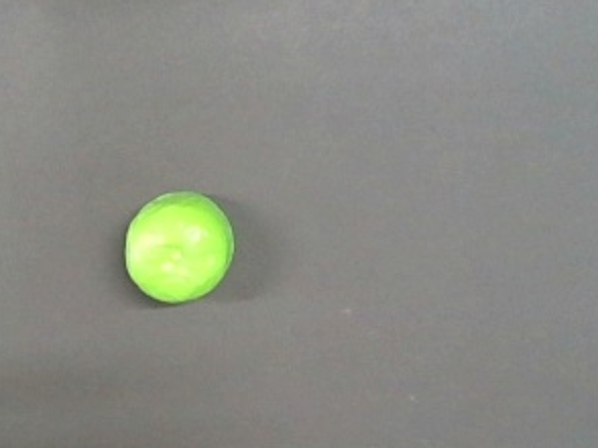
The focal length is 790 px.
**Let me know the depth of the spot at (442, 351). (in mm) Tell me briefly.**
Roughly 616 mm from the viewpoint.

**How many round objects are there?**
There is one round object.

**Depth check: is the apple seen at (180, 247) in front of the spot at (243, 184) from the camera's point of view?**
yep

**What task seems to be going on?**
Unclear, perhaps reaching for an object

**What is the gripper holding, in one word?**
Nothing

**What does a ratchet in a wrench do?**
It lets the handle swing back without turning the fastener the other way.

